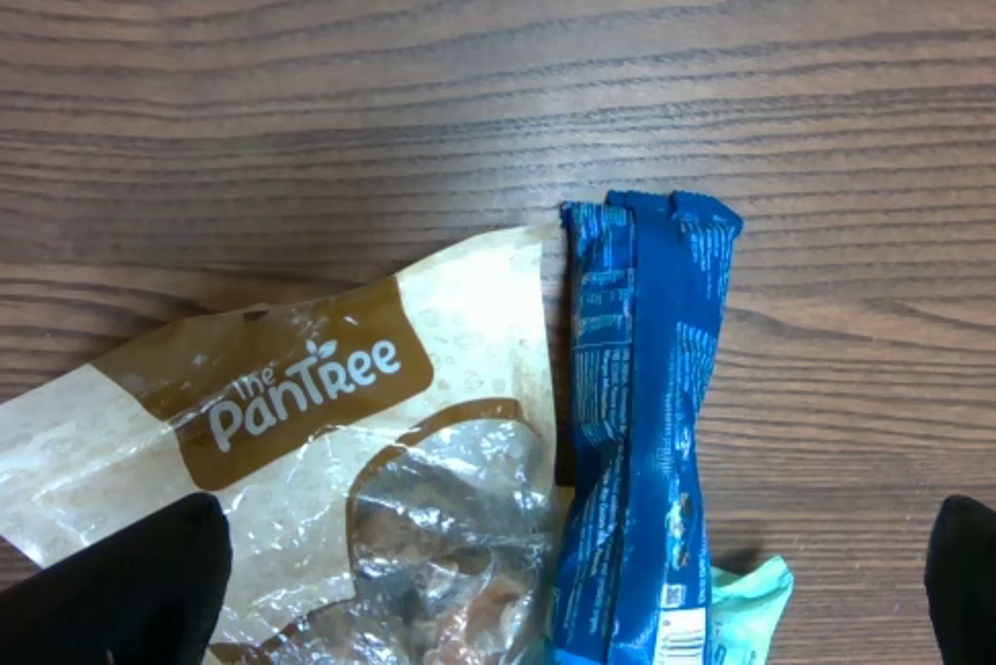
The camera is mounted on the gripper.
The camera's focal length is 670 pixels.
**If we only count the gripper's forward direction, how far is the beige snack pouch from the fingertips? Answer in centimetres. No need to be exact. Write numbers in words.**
Eight centimetres.

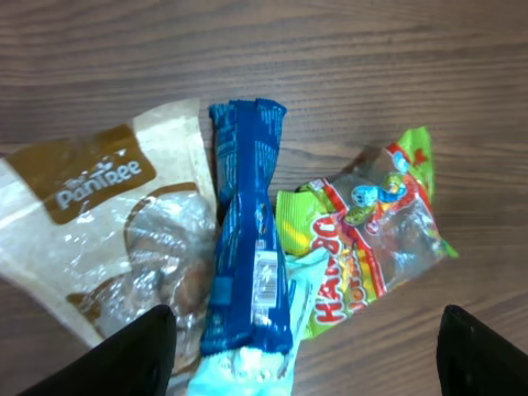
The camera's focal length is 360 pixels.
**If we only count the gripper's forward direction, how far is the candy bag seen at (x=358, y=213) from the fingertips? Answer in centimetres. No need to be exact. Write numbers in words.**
Eighteen centimetres.

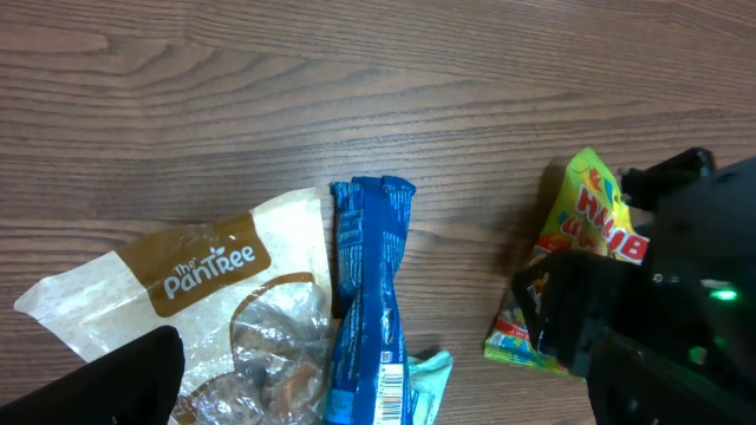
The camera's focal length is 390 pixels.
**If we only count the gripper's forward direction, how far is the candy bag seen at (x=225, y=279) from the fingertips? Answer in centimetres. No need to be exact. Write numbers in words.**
Eleven centimetres.

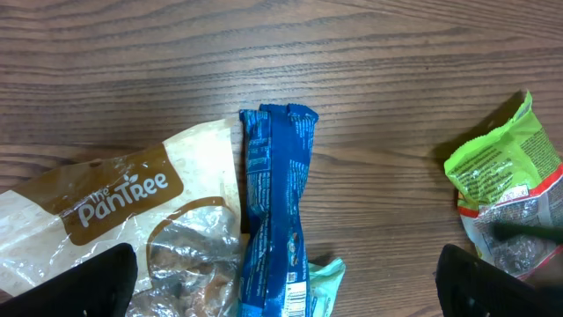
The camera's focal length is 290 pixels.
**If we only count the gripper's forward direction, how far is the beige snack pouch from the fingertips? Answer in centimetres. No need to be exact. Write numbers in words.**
Eight centimetres.

